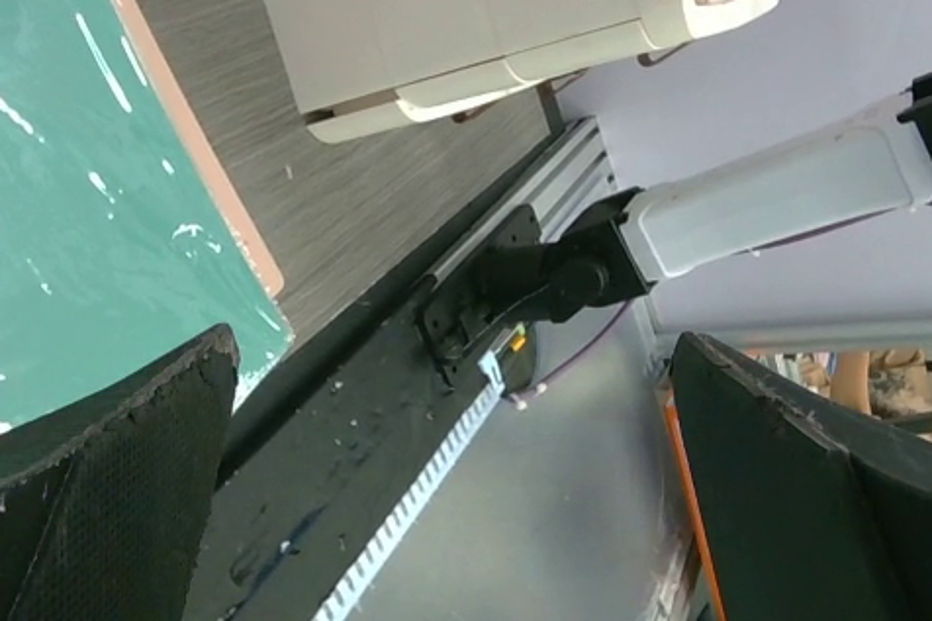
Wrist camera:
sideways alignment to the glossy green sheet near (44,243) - 18.2 centimetres to the left
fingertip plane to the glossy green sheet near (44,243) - 12.7 centimetres
